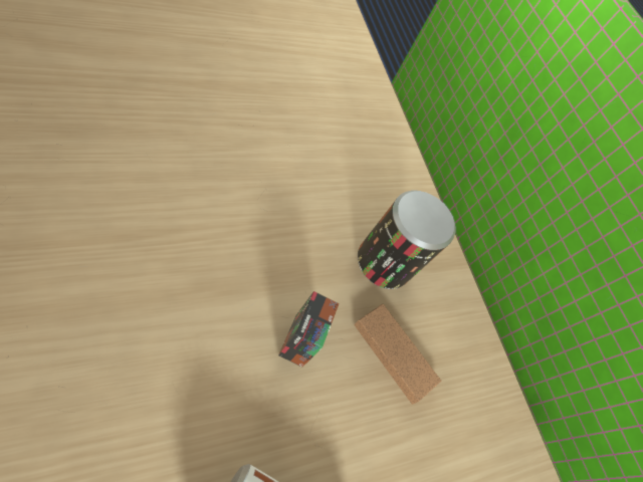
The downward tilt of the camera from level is 55°.
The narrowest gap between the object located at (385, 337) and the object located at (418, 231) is 2.6 centimeters.
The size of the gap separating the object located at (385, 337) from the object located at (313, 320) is 4.2 centimeters.
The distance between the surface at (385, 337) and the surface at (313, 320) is 11.2 centimeters.
